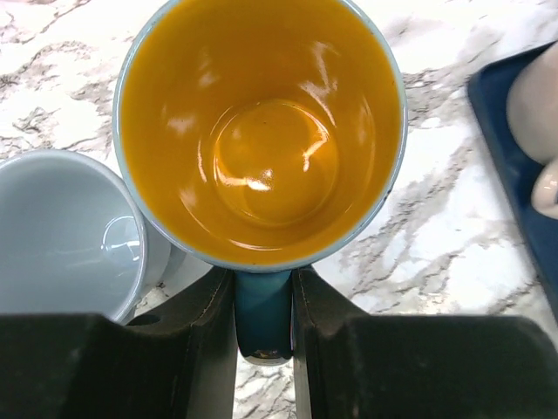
Need the closer of the spot at pixel x=144, y=34 and the spot at pixel x=410, y=92 to the camera. Answer: The spot at pixel x=144, y=34 is closer.
How far is the spot at pixel x=303, y=188 from me, looking through this camera? Roughly is fine. Answer: 14 centimetres, roughly.
For this image, determine the depth of the spot at pixel x=282, y=288. Roughly is fine. Answer: It's about 12 centimetres away.
Checking: how far is the spot at pixel x=441, y=66 from my camera right now? Roughly is fine. Answer: 24 centimetres from the camera.
I want to know how far the spot at pixel x=261, y=368 is from the camera. Roughly is fine. Answer: Roughly 24 centimetres.
What's the camera depth reading for the spot at pixel x=30, y=45? Roughly is fine. Answer: Depth: 24 centimetres.
how far between the spot at pixel x=441, y=66 and the spot at pixel x=144, y=34
Roughly is fine. Answer: That's roughly 21 centimetres.
Measure the spot at pixel x=282, y=288 to the spot at pixel x=303, y=188, straight line. Roughly is fine. Answer: My estimate is 4 centimetres.
